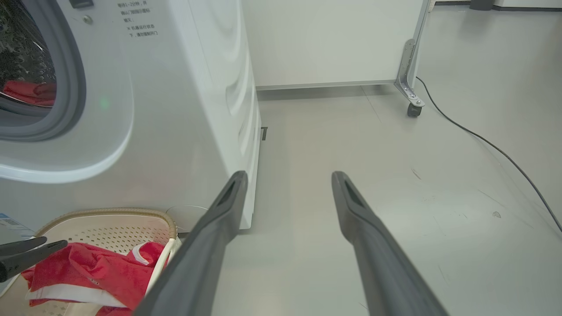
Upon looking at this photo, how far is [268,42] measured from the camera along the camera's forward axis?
2.505 feet

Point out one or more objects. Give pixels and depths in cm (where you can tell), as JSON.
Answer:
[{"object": "black cable", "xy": [484, 138]}, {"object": "washing machine", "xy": [176, 87], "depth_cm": 24.1}, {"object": "caster wheel", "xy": [414, 111], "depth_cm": 78.1}]

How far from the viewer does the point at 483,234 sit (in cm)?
45.4

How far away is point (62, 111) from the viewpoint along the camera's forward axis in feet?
0.89

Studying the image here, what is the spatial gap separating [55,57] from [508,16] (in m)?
3.09

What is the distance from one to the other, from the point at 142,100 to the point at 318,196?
43.5cm

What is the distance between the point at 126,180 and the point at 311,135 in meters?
0.55

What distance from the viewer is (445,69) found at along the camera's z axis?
106.7 cm

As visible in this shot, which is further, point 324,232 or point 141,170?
point 324,232

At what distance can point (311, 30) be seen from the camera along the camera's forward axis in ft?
2.42

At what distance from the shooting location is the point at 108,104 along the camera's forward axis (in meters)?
0.27

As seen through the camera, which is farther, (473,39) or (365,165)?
(473,39)

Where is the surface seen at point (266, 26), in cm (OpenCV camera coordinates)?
(-4.6, -44.1, 72.5)

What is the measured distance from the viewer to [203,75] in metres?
0.26

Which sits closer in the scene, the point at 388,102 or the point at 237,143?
the point at 237,143

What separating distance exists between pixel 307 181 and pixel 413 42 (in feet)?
2.12

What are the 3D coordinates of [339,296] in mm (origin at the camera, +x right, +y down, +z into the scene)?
(106, 253, 386)

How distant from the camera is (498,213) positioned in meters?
0.49
